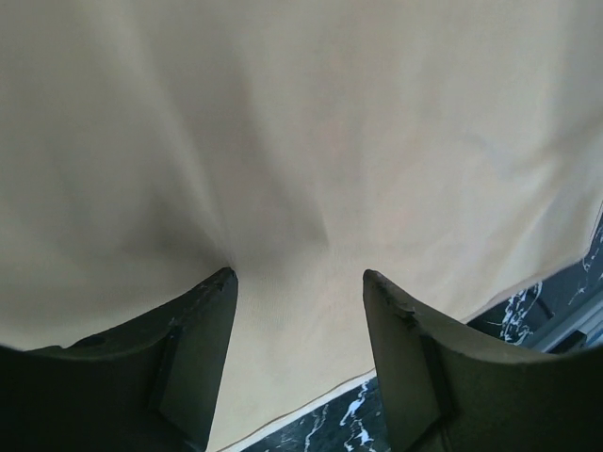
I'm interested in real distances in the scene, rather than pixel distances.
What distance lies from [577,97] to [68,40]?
0.273 m

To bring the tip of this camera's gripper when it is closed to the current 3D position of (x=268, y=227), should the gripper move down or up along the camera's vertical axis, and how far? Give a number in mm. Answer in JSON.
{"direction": "up", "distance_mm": 20}

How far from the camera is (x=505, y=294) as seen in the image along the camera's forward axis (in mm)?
282

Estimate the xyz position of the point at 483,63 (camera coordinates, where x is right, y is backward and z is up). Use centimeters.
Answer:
(8.9, -17.9, 8.2)

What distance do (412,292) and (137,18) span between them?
19.0cm

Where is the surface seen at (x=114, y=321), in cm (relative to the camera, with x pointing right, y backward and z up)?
(-6.9, -13.4, -3.4)

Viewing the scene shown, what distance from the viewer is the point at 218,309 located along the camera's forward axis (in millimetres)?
128

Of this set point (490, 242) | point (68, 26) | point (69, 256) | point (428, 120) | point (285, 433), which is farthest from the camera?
point (490, 242)

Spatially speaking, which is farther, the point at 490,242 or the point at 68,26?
the point at 490,242

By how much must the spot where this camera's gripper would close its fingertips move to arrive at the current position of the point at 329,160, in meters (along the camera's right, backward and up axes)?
(0.013, -0.006, 0.048)

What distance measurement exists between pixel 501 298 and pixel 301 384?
0.584 feet

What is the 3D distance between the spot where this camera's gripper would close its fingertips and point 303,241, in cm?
2.1

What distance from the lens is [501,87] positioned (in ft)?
0.629

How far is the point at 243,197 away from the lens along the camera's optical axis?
0.465ft

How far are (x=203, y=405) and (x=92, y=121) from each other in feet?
0.301

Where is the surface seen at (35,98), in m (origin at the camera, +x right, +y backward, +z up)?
(-0.073, -0.099, 0.036)

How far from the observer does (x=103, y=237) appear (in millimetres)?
122

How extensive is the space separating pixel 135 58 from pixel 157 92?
0.011m

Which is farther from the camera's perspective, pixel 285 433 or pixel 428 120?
pixel 285 433

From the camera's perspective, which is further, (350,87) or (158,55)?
(350,87)

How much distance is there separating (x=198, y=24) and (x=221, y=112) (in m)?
0.027

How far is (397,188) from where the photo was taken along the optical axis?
0.181m

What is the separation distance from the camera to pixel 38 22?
94mm

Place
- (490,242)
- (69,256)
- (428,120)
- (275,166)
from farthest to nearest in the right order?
(490,242) → (428,120) → (275,166) → (69,256)

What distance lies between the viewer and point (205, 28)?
0.373 feet

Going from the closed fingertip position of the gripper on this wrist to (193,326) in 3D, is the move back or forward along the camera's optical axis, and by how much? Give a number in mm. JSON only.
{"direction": "back", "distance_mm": 50}

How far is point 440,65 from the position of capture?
16.6 centimetres
